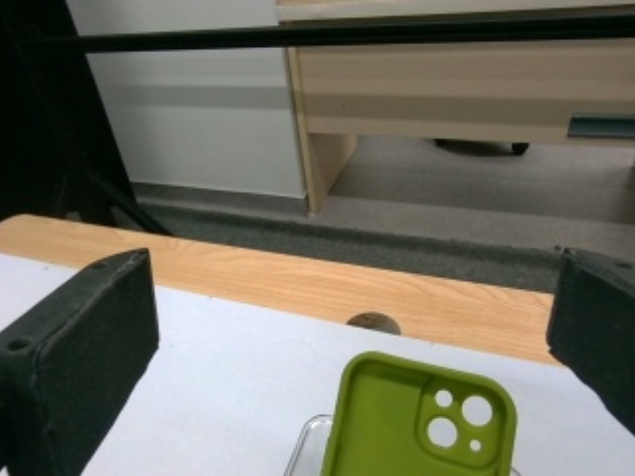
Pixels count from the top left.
3D distance between the spot at pixel (x=566, y=183) and the wooden desk at (x=493, y=90)	2.3 ft
relative depth the spot at pixel (x=546, y=183) wrt the wooden desk at (x=493, y=90)	1.6 ft
depth reading for the spot at pixel (x=14, y=433)	0.2 ft
the spot at pixel (x=576, y=238)/the spot at pixel (x=580, y=169) closer to camera	the spot at pixel (x=576, y=238)
the spot at pixel (x=92, y=375) depth from viewpoint	0.2 ft
real distance the spot at pixel (x=546, y=183) to the spot at pixel (x=251, y=20)	4.1 ft
the spot at pixel (x=14, y=433) to the spot at pixel (x=580, y=169) dist	6.6 ft
